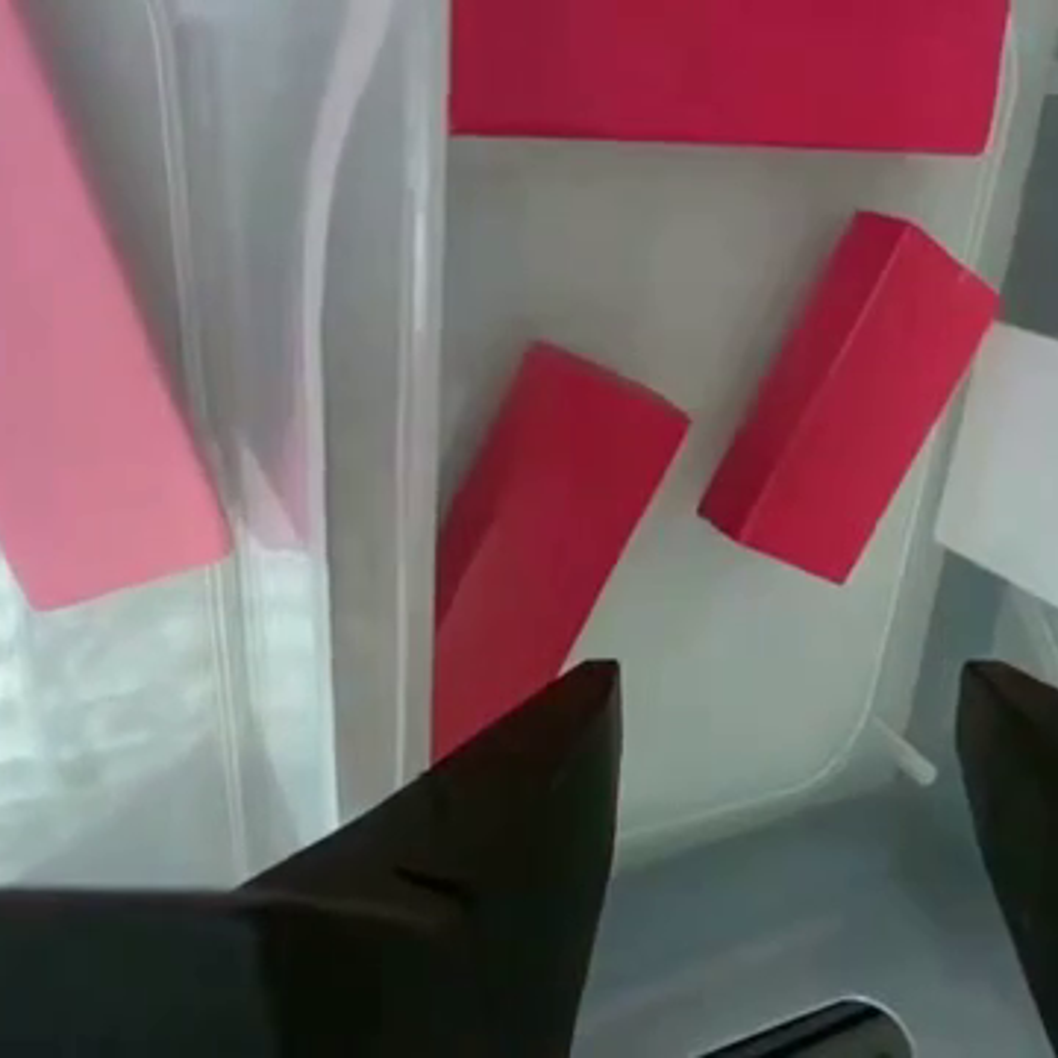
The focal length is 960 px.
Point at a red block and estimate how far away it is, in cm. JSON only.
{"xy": [903, 310], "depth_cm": 16.8}
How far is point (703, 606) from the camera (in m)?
0.197
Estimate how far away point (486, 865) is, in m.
0.062
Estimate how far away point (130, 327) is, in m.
0.112
